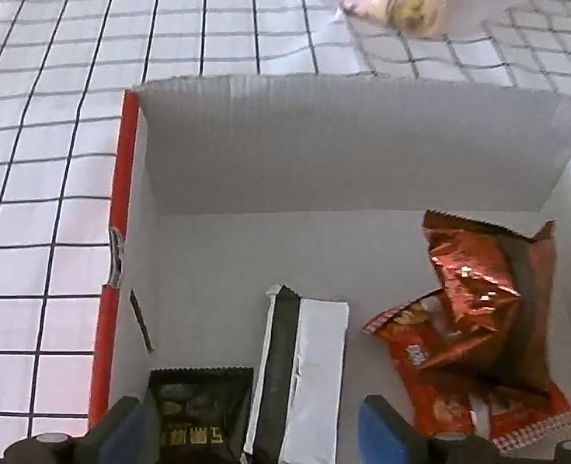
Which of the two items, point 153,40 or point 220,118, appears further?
point 153,40

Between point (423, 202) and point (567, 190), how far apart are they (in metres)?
0.099

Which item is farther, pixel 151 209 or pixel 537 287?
pixel 151 209

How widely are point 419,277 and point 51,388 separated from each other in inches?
8.98

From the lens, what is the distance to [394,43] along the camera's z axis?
49.8 cm

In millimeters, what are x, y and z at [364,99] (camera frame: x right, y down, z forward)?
(43, -71, 307)

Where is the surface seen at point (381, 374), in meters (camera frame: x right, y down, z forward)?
(0.053, 0.077, 0.311)

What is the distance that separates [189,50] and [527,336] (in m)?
0.356

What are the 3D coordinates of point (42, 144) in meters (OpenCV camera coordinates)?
(-0.178, -0.067, 0.400)

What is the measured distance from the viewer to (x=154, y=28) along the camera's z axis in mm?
492

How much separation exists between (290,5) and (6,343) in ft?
1.279

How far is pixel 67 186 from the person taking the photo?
1.240ft

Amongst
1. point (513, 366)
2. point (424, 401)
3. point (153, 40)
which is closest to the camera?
point (513, 366)

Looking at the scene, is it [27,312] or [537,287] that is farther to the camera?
[27,312]

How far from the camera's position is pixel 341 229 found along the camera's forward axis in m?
0.370

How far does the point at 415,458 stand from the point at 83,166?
0.346 meters

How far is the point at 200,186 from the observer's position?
13.69 inches

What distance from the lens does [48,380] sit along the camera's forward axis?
0.298 meters

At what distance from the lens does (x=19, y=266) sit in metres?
0.338

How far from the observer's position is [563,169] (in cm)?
35.2

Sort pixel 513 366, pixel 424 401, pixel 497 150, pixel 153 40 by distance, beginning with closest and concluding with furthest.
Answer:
pixel 513 366
pixel 424 401
pixel 497 150
pixel 153 40

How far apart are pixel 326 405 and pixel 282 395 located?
0.023m

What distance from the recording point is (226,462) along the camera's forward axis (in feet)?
0.839
